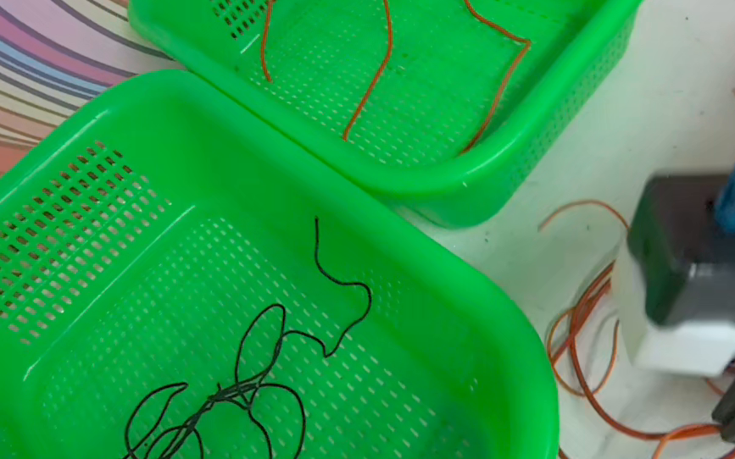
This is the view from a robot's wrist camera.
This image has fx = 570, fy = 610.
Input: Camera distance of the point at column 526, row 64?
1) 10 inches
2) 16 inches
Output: 2
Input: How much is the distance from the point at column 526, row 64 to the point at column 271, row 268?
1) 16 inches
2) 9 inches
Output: 2
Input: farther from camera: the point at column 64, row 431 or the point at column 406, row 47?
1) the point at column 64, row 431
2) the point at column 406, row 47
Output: 2
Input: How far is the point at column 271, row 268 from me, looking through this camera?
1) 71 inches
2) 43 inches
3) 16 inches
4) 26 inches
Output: 3
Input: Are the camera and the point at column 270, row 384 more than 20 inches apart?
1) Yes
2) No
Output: 2
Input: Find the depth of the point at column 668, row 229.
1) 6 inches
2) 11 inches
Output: 1
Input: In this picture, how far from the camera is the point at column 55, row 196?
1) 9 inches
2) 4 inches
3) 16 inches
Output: 3
